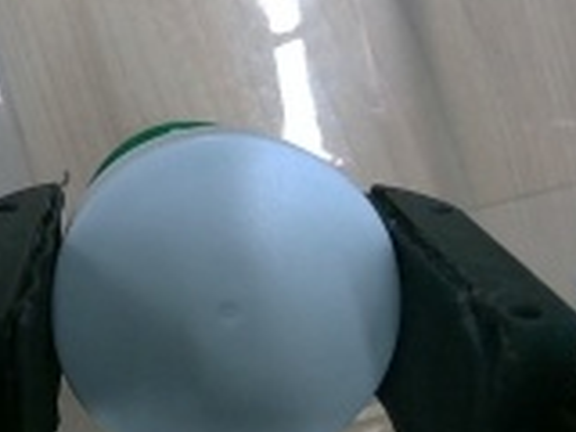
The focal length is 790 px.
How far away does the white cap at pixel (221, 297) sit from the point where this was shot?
8.2 centimeters
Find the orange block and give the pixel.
not visible
